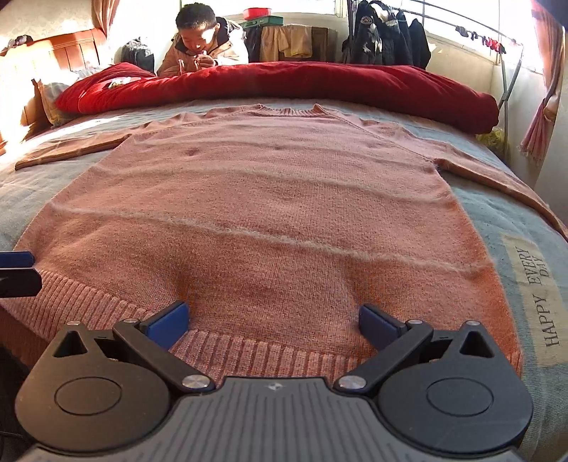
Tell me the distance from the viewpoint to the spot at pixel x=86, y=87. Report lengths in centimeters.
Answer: Around 80.9cm.
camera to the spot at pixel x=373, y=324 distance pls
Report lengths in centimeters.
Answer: Around 11.4cm.
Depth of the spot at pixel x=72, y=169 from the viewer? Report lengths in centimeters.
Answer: Around 32.4cm.
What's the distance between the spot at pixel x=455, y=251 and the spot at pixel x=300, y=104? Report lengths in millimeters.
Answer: Around 543mm.
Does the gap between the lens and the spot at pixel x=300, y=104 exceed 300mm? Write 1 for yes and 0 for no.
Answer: 1
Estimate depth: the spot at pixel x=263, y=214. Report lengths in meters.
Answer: Around 0.203m.
